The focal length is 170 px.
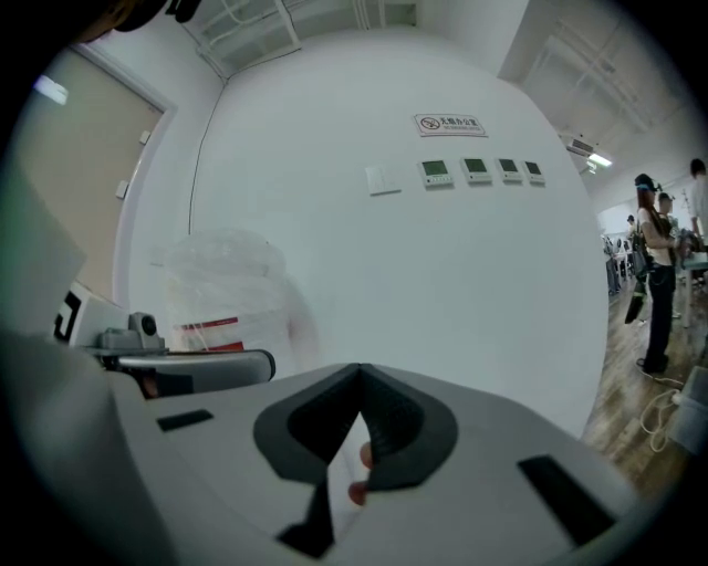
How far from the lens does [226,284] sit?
0.23 m

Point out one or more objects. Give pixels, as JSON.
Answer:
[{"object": "big clear jug", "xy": [227, 289]}]

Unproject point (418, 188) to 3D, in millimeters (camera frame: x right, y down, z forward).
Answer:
(170, -255, 409)

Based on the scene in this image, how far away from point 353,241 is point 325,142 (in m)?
0.37

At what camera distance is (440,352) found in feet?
1.27

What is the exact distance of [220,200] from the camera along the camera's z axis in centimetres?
51.4

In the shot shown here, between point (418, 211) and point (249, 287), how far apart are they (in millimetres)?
427

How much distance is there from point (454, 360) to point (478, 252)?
0.29m

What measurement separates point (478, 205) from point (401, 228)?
0.24 m

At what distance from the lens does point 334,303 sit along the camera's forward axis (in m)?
0.43

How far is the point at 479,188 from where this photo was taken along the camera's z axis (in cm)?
38.3

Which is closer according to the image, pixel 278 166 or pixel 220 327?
pixel 220 327

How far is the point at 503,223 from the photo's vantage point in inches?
14.59

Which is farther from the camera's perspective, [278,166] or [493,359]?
[278,166]

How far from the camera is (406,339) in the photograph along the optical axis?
401 mm

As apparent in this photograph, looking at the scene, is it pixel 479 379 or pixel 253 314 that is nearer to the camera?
pixel 253 314

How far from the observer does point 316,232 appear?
44.5 centimetres

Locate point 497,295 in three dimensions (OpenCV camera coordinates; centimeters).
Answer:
(37.7, 3.9, 37.0)
